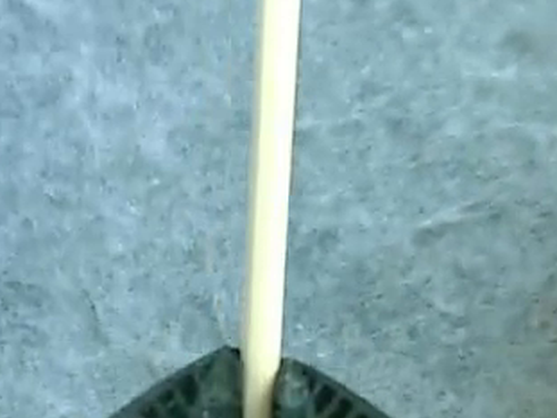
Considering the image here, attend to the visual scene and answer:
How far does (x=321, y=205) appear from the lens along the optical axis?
0.592ft

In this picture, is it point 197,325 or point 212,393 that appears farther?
point 197,325

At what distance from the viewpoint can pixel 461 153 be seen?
0.606 feet

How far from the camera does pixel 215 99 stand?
0.597 ft

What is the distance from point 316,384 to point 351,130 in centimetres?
8.0

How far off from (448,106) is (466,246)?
0.033m

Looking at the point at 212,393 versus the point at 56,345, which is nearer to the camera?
the point at 212,393

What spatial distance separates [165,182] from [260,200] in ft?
0.239

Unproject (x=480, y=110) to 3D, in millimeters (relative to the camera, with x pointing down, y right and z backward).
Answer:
(-23, 47, -187)

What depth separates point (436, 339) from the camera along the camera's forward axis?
0.585 feet

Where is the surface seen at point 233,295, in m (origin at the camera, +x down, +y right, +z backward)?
(0.019, -0.010, -0.176)

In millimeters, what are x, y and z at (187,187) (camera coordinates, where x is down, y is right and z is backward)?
(-5, -20, -179)

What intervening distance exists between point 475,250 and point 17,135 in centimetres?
10.5

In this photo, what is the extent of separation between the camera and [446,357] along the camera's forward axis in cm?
17.8

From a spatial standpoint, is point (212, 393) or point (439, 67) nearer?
point (212, 393)

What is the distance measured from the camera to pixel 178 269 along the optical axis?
0.176 metres

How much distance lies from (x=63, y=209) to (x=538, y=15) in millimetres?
118

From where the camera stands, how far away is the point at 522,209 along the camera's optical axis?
0.184 m

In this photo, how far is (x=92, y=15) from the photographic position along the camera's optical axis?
7.19 inches

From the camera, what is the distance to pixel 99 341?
172 mm

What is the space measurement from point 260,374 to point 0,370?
0.250 ft
